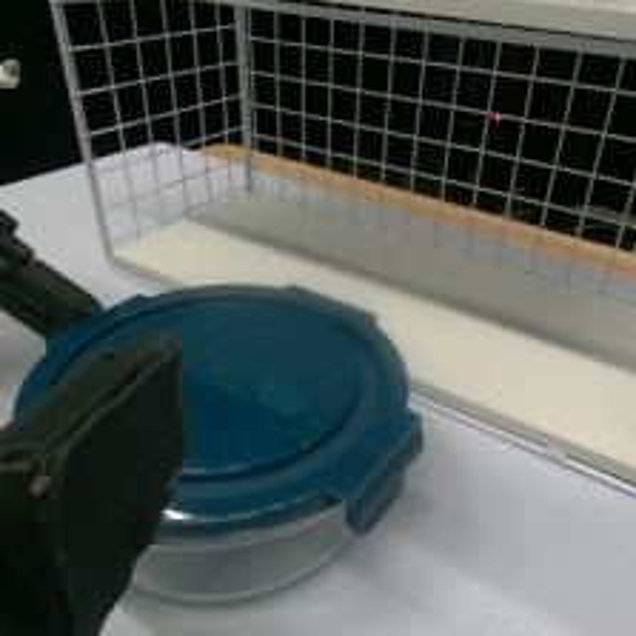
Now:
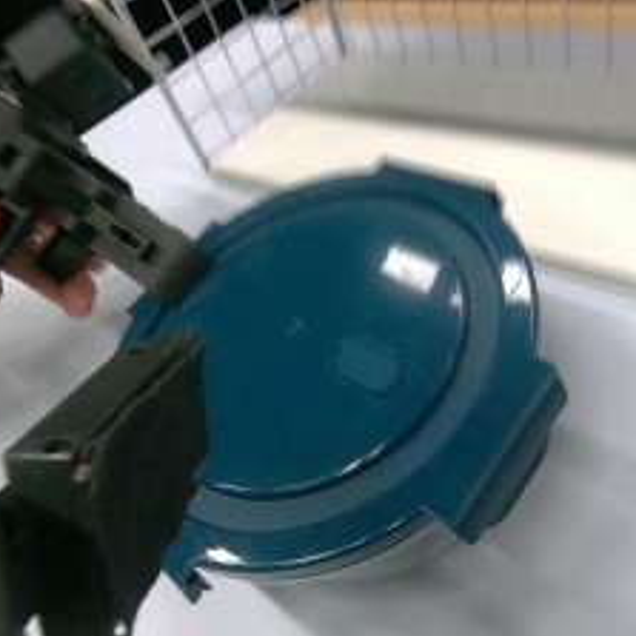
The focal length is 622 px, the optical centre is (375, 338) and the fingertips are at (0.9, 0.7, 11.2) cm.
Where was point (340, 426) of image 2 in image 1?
[259, 436]
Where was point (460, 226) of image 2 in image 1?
[350, 329]
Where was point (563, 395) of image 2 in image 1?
[421, 442]
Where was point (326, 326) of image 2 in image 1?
[245, 373]
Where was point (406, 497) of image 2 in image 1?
[313, 483]
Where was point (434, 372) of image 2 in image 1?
[335, 410]
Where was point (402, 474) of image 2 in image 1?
[308, 470]
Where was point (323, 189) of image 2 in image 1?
[236, 288]
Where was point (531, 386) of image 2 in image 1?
[407, 433]
